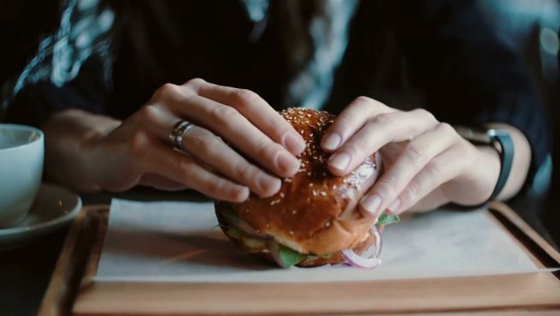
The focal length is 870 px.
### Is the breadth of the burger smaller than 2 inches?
no

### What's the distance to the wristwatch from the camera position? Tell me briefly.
Depth: 29.1 inches.

